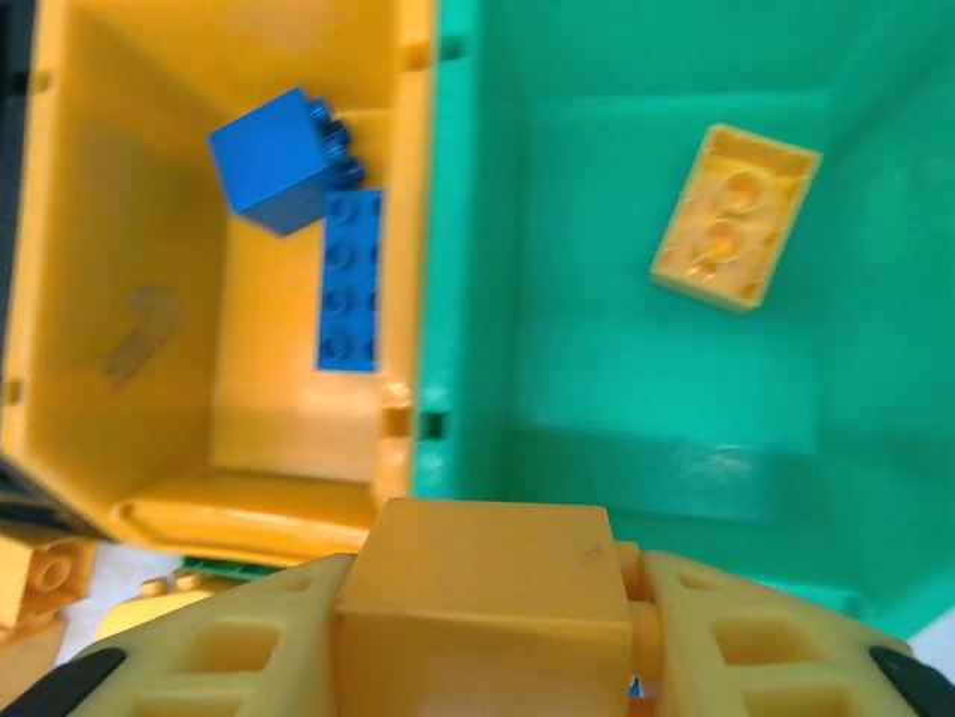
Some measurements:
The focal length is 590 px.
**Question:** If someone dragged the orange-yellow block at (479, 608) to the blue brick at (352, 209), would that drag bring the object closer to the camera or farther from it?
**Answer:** farther

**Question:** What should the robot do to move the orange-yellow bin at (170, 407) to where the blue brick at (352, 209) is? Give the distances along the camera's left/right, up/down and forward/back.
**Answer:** right: 68 mm, up: 69 mm, back: 8 mm

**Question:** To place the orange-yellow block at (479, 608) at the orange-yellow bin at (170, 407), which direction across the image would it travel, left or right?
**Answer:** left

